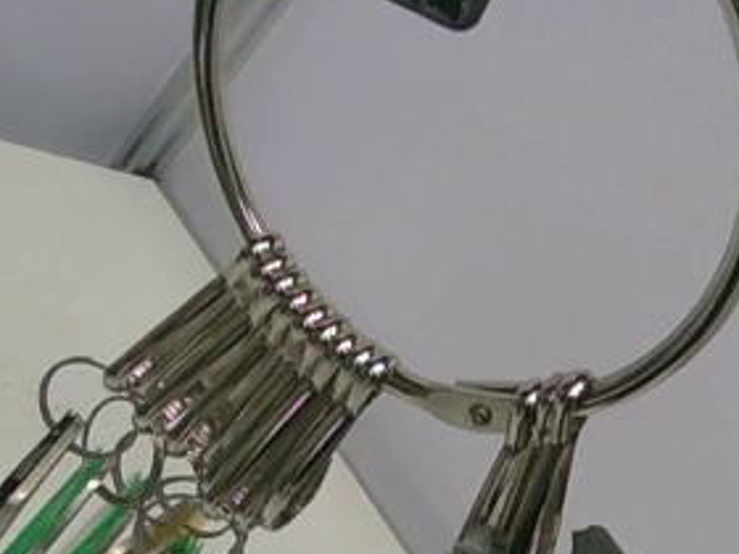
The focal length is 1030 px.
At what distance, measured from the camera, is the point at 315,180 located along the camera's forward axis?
87.5 centimetres

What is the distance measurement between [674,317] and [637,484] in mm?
116

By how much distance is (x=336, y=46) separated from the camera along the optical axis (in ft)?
2.885

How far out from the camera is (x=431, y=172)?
2.648ft

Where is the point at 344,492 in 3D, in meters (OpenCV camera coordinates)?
(-0.018, 0.158, 0.758)

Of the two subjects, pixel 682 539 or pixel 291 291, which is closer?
pixel 291 291

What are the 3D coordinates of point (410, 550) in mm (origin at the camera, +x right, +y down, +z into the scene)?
(30, 205, 762)

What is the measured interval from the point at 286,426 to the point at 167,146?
844 millimetres

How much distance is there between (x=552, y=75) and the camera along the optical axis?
0.754m

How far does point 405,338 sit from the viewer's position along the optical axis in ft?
2.637

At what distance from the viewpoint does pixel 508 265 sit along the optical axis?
756mm

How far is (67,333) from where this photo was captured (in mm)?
699

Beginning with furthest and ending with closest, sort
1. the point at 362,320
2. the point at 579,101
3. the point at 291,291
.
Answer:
the point at 362,320
the point at 579,101
the point at 291,291

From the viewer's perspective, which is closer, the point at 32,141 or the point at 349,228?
the point at 349,228

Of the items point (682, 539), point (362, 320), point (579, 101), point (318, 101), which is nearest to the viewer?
point (682, 539)

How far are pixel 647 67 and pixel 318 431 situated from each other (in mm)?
607

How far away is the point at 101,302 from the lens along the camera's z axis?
0.753 m

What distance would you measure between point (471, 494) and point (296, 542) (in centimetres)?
14.1

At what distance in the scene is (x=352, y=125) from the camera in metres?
0.859

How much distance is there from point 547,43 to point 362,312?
248 mm

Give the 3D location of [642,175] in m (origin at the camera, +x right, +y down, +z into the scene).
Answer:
(0.187, -0.070, 0.700)

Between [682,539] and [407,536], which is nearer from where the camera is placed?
[682,539]

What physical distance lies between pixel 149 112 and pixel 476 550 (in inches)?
35.03
